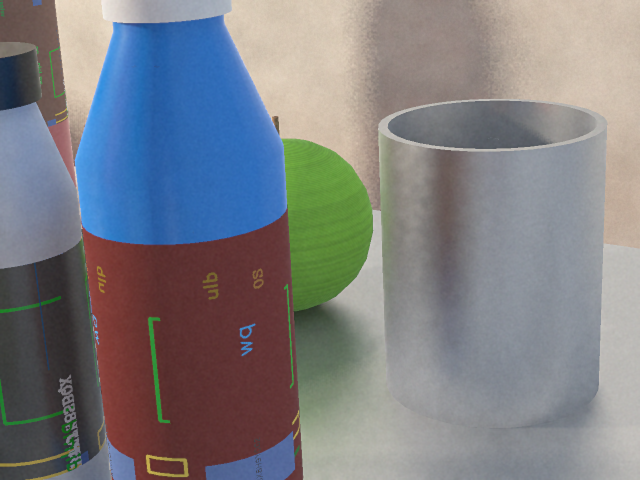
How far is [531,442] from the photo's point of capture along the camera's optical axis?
1.172 feet

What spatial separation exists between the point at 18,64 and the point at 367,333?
19.1cm

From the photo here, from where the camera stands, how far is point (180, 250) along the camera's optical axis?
267 mm

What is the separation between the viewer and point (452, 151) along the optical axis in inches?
13.46

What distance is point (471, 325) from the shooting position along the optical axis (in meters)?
0.357

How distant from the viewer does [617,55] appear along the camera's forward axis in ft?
2.129

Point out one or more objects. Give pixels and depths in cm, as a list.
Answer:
- mug [493, 259]: 34.9 cm

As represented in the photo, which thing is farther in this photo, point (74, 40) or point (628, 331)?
point (74, 40)

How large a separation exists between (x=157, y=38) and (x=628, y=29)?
1.427 feet

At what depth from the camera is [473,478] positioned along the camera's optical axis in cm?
33.9

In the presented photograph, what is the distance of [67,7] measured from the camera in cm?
86.7

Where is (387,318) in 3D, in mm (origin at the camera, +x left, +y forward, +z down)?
(-22, 385, 26)

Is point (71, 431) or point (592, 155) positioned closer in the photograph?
point (71, 431)

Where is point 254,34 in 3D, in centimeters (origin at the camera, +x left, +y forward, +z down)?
(4.3, 78.1, -13.6)

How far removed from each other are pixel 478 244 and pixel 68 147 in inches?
13.65

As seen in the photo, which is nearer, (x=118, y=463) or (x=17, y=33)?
(x=118, y=463)

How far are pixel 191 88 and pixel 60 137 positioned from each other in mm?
382

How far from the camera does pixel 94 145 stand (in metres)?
0.270
